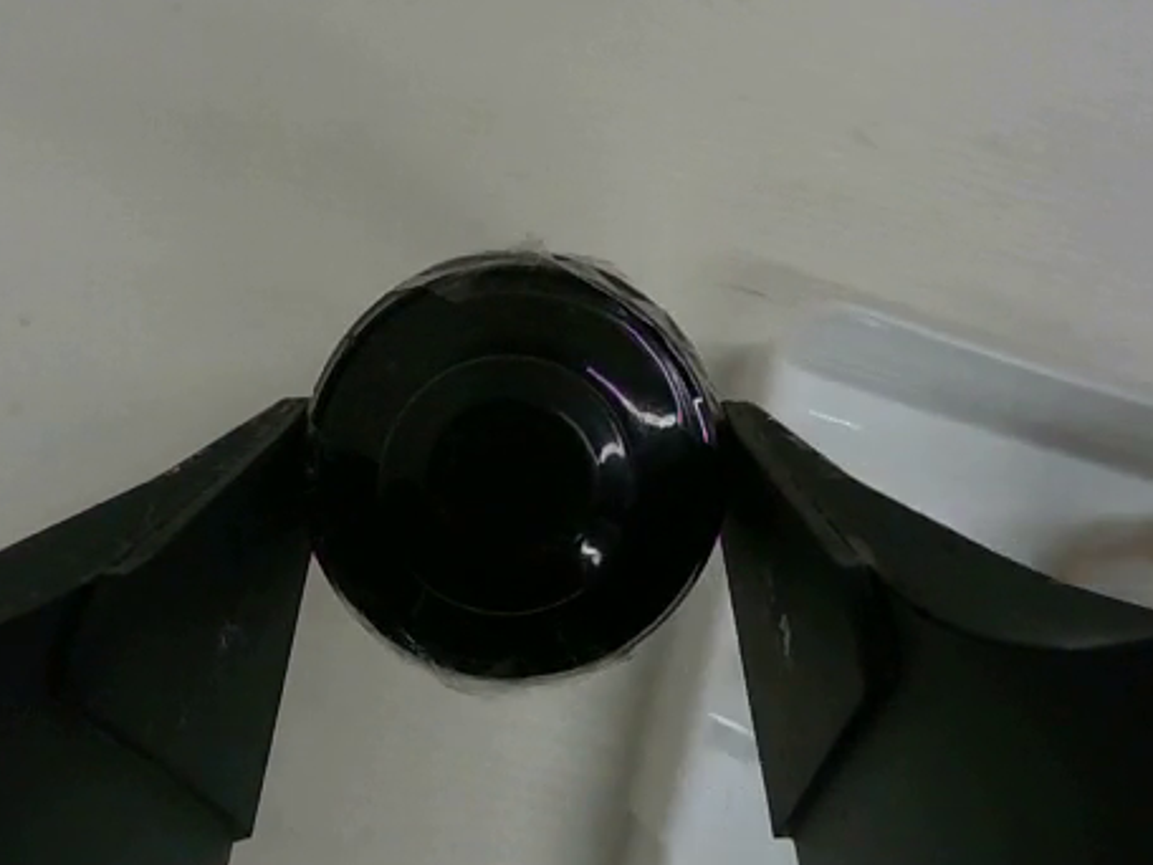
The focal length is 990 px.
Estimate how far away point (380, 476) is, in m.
0.121
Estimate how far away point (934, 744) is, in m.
0.062
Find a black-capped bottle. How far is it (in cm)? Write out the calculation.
Position in the image: (514, 453)
Edge pixels: (508, 251), (523, 680)
Span in the image = √((523 - 508)² + (680 - 251)²) = 429 px
True span ≈ 5.3 cm
Distance from the camera = focal length × true span / span in the image = 990 × 5.3 / 429 = 12.2 cm
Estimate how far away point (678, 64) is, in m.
0.310
